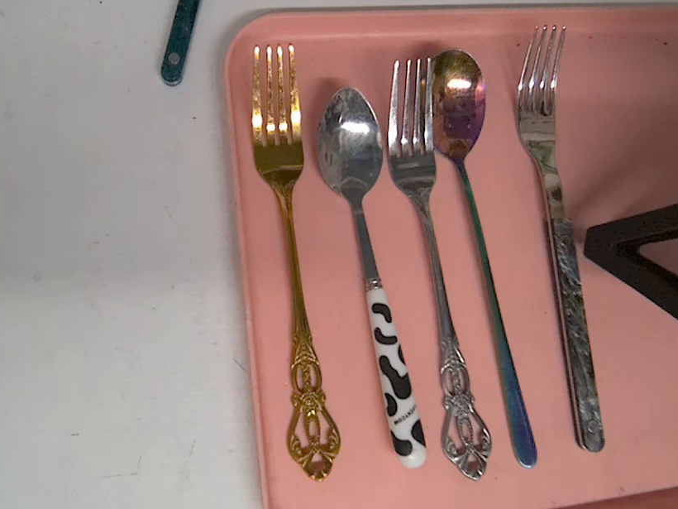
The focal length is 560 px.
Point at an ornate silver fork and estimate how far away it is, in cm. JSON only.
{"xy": [470, 444], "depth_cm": 28.4}
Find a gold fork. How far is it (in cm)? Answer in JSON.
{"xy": [276, 100], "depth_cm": 29.9}
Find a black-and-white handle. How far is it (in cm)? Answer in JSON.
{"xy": [408, 441], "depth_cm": 27.0}
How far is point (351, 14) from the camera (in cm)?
31.4
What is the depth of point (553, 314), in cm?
30.6
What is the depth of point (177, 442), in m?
0.267
